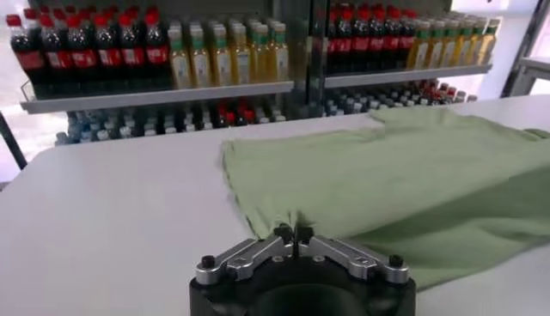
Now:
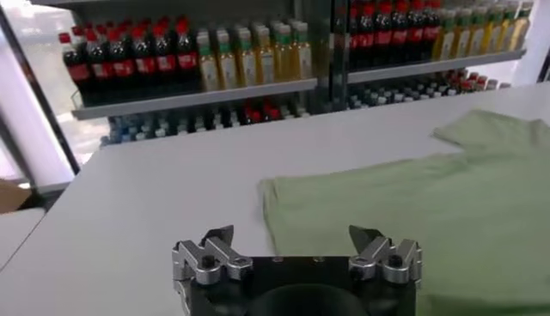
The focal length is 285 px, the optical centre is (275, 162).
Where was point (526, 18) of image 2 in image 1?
[493, 34]
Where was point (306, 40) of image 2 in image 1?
[283, 42]
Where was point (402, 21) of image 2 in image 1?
[379, 29]
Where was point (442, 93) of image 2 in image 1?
[415, 101]
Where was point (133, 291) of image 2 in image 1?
out of view
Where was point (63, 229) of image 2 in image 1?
out of view
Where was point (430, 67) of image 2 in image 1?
[404, 76]
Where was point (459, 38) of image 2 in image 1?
[432, 49]
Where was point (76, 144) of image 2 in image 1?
[27, 140]
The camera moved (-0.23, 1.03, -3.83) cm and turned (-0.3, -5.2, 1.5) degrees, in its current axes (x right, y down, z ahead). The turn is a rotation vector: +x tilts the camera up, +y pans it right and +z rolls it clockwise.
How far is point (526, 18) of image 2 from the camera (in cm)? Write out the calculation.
Match in image 1: (493, 34)
Lens distortion: small
Without the rotation = (493, 34) rotated by (0.3, 5.2, -1.5) degrees = (534, 16)
Disparity in x = 534 − 526 = 8 px, too small to triangulate
Depth ≈ 118.6 cm
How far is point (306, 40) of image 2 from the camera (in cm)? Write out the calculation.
Match in image 1: (283, 42)
Lens distortion: small
Without the rotation = (283, 42) rotated by (0.3, 5.2, -1.5) degrees = (306, 39)
Disparity in y = 39 − 40 = -1 px, too small to triangulate
Depth ≈ 105.5 cm
